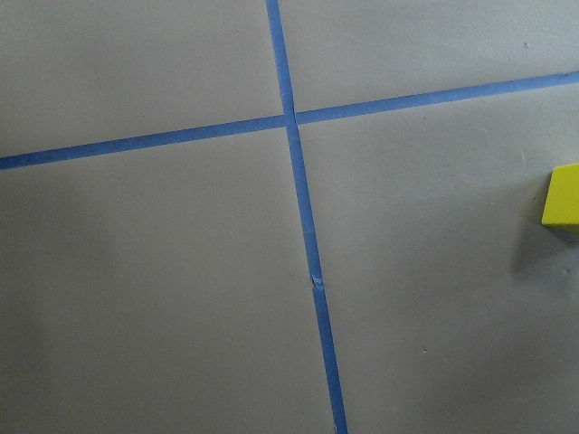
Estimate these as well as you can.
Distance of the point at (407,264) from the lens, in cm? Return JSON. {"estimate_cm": 34.4}
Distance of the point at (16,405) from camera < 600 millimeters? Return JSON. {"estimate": true}
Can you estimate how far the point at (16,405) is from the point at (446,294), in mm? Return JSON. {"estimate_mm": 354}
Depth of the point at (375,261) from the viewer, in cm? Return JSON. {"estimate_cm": 34.3}
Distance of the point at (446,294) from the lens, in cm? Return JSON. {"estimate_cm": 34.5}
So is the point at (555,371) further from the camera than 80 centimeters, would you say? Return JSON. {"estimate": false}
